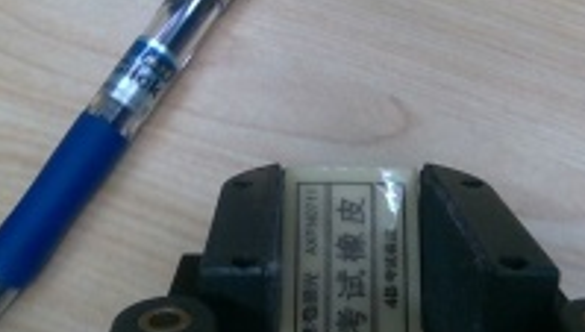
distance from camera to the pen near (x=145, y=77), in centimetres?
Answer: around 13.7 centimetres
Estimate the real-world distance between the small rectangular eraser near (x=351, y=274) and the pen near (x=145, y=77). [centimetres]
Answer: around 6.4 centimetres
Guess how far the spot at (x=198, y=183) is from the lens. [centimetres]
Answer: around 13.9 centimetres
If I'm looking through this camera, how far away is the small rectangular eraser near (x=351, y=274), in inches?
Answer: around 4.1 inches
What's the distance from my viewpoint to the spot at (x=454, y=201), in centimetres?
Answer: around 9.1 centimetres
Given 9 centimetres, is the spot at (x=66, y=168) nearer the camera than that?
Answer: no
